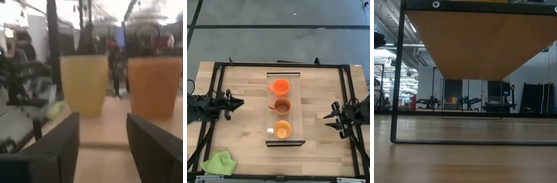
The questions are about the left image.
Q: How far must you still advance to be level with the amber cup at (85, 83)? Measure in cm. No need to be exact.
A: 18
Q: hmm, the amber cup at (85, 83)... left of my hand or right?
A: left
